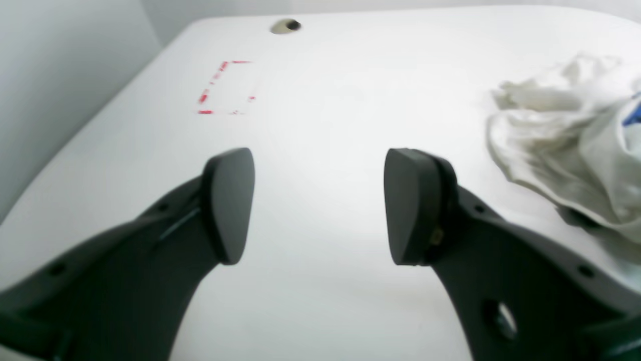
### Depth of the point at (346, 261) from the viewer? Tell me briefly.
I'd say 0.220 m.

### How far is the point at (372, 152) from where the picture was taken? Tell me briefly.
It's roughly 0.299 m from the lens.

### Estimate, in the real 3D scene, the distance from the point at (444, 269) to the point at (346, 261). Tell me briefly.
0.143 m

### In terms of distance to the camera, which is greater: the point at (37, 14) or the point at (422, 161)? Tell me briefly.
the point at (37, 14)

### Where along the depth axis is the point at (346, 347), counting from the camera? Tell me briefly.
Depth: 0.180 m.

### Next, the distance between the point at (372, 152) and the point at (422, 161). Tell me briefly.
That's roughly 0.218 m.

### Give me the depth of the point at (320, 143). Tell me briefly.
About 0.316 m from the camera.

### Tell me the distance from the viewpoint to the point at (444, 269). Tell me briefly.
Around 0.083 m.

